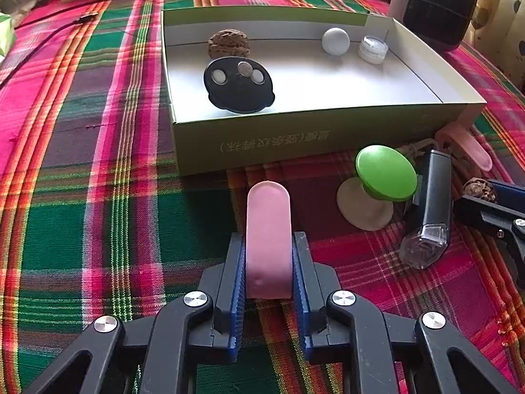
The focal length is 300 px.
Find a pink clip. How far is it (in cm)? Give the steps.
Position in the image: (268, 213)
Edge pixels: (245, 240), (291, 240)
Span in the image = 291 - 245 = 46 px
True span ≈ 1.7 cm
Depth = focal length · true span / span in the image = 300 · 1.7 / 46 = 11.1 cm
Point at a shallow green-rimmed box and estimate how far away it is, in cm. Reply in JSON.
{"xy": [324, 114], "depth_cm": 14.2}
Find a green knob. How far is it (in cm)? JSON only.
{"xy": [385, 172], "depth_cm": 13.1}
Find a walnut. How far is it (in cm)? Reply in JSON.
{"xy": [231, 42], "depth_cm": 19.8}
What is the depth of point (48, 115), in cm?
16.3
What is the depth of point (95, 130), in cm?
16.1
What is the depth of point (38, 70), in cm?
19.5
